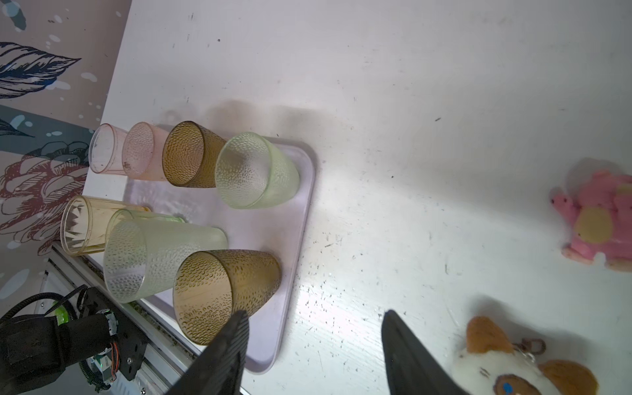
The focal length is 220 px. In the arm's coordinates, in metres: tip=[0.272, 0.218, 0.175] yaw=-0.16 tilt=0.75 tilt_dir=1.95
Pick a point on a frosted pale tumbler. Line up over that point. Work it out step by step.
Frosted pale tumbler: pixel (148, 249)
Where the gripper would land: (378, 265)
Gap right in the picture ≈ -0.197 m
Gap up in the picture ≈ 0.020 m
Picture right, in the arm's axes = (cos(yaw), sin(yaw)) = (cos(-0.16), sin(-0.16)) = (0.987, -0.159)
Picture up, in the arm's axes = (-sin(yaw), cos(yaw)) = (0.159, 0.987)
Move = gap right × picture right + gap up × picture up = -0.197 × (0.987, -0.159) + 0.020 × (0.159, 0.987) = (-0.191, 0.051) m
New position = tip + move = (0.272, 0.218) + (-0.191, 0.051) = (0.081, 0.269) m
Length of the move = √((-0.191)² + 0.051²) = 0.198 m
Already lined up (within 0.02 m)? 0.198 ≥ 0.02, so no
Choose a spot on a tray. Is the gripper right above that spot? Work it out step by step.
Tray: pixel (264, 229)
Where the gripper would land: (378, 265)
Gap right in the picture ≈ -0.146 m
Gap up in the picture ≈ 0.037 m
Picture right, in the arm's axes = (cos(yaw), sin(yaw)) = (cos(-0.16), sin(-0.16)) = (0.987, -0.159)
Picture up, in the arm's axes = (-sin(yaw), cos(yaw)) = (0.159, 0.987)
Move = gap right × picture right + gap up × picture up = -0.146 × (0.987, -0.159) + 0.037 × (0.159, 0.987) = (-0.138, 0.060) m
New position = tip + move = (0.272, 0.218) + (-0.138, 0.060) = (0.134, 0.278) m
Length of the move = √((-0.138)² + 0.060²) = 0.150 m
Lined up (within 0.02 m)? 0.150 ≥ 0.02, so no
